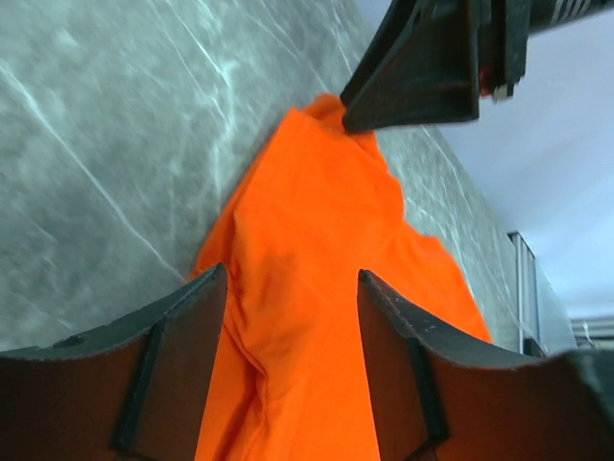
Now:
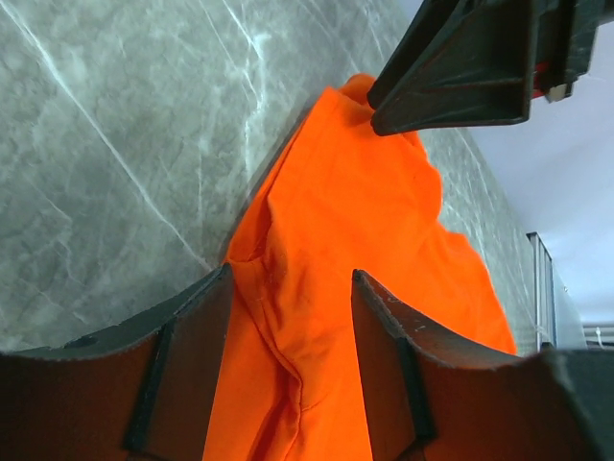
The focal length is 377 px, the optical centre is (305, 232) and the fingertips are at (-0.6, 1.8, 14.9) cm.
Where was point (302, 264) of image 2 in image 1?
[266, 270]
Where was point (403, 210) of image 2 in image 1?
[366, 218]
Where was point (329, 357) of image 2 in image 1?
[293, 354]
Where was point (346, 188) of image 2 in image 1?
[312, 200]
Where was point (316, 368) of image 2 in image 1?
[279, 364]
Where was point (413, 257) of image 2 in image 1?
[379, 261]
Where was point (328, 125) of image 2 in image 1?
[292, 143]
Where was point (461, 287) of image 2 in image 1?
[435, 287]
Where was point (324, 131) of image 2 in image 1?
[289, 148]
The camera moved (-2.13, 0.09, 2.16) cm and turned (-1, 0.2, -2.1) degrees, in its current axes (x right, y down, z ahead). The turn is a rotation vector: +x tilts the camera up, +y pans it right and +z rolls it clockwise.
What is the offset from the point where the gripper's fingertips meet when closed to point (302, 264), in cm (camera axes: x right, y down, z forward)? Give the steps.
In image 1: (266, 270)
Lens distortion: small
With the camera's turn undone = (266, 270) rotated by (1, -0.2, 2.1) degrees = (263, 262)
Shift in x = 263 − 302 = -39 px
Pixels from centre = 263 − 305 = -42 px
Depth = (focal length × move right − pixels from centre × move ahead) ÷ shift = (377 × (-2.13) − (-42) × 2.16) ÷ (-39) = (-803.01 − (-90.72)) ÷ (-39) = -712.29 ÷ (-39) = 18.3 cm
Right of the camera = (x − centre x) × depth ÷ focal length = (302 − 305) × 18.3 ÷ 377 = -0.1 cm
Down from the camera = (y − centre y) × depth ÷ focal length = (264 − 232) × 18.3 ÷ 377 = 1.6 cm
Offset = (right, down, depth) − fingertips = (-0.1, 1.6, 18.3) − (-0.6, 1.8, 14.9) = (0.5, -0.2, 3.4) cm
If I closed now, would that point be between the fingertips? no
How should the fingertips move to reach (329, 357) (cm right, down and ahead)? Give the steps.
In image 1: (293, 354)
Lens distortion: small
With the camera's turn undone = (293, 354) rotated by (1, -0.2, 2.1) degrees = (287, 346)
Shift in x = 287 − 329 = -42 px
Pixels from centre = 287 − 305 = -18 px
Depth = (focal length × move right − pixels from centre × move ahead) ÷ shift = (377 × (-2.13) − (-18) × 2.16) ÷ (-42) = (-803.01 − (-38.88)) ÷ (-42) = -764.13 ÷ (-42) = 18.2 cm
Right of the camera = (x − centre x) × depth ÷ focal length = (329 − 305) × 18.2 ÷ 377 = 1.2 cm
Down from the camera = (y − centre y) × depth ÷ focal length = (357 − 232) × 18.2 ÷ 377 = 6.0 cm
Offset = (right, down, depth) − fingertips = (1.2, 6.0, 18.2) − (-0.6, 1.8, 14.9) = (1.8, 4.2, 3.3) cm
If I closed now, would that point be between the fingertips? no
